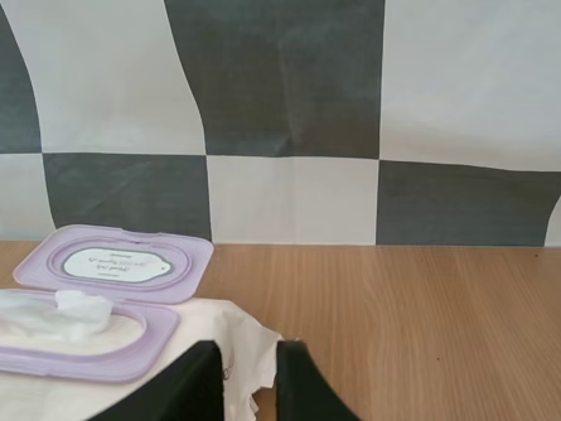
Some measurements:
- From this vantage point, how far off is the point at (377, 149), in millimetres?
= 419
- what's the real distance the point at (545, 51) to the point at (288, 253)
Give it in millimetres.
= 268
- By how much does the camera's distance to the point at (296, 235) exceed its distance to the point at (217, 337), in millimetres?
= 221
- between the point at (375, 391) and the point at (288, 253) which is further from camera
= point at (288, 253)
